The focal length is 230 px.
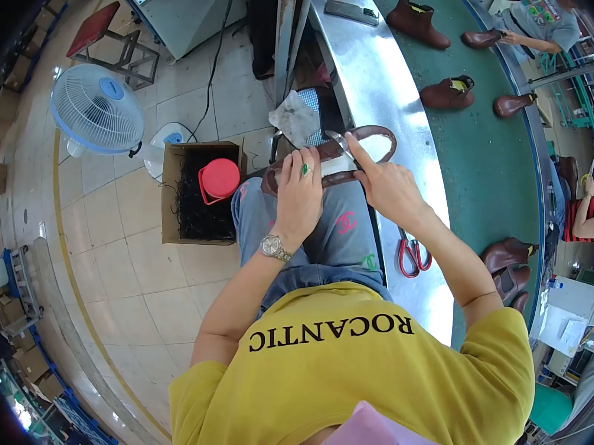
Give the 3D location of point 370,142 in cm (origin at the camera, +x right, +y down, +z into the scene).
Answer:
(13.2, -14.5, 38.0)

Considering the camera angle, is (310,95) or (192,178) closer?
(310,95)

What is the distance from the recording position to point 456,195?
1.854 ft

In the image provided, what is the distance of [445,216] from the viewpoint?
53.2cm

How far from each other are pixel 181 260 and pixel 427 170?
1.308m

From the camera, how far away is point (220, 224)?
1039 mm

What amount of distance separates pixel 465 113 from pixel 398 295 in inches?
25.14

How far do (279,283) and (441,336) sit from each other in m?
0.569

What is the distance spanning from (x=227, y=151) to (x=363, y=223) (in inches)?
27.64

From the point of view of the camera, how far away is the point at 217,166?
2.496ft

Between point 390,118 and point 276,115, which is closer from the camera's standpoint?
point 390,118

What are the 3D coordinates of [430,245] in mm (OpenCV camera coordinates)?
(177, 31, 264)

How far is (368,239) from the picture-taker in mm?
514

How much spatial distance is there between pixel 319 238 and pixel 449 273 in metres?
0.330

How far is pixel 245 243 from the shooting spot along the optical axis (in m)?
0.522

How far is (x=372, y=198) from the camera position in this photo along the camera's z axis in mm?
310

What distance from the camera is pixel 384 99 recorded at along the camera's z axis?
0.498 meters

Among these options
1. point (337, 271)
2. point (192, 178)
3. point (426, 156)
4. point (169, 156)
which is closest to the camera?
point (337, 271)

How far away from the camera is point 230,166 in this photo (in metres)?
0.768

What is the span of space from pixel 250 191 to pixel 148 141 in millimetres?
1068

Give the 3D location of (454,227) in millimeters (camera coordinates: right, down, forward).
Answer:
(463, 13, 558)

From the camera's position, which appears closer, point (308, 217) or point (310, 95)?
point (308, 217)

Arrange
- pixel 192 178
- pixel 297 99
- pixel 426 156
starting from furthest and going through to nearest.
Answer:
pixel 192 178
pixel 297 99
pixel 426 156
